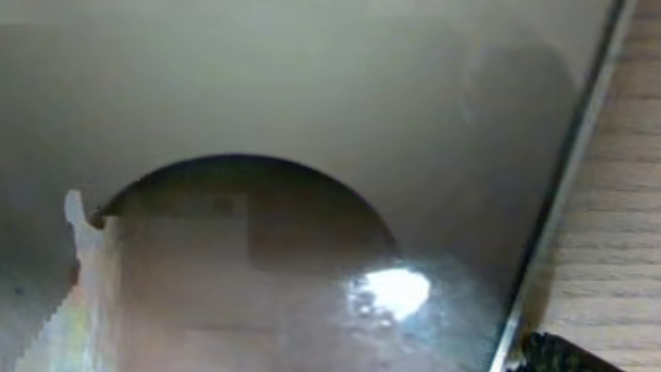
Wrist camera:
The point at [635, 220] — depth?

It's about 0.094 meters away.

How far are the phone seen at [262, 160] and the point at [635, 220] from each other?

Roughly 0.058 meters.

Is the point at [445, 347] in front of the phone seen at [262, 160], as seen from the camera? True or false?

false

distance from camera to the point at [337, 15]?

Roughly 0.067 meters.

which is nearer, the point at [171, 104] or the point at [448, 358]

The point at [171, 104] is the nearer one.

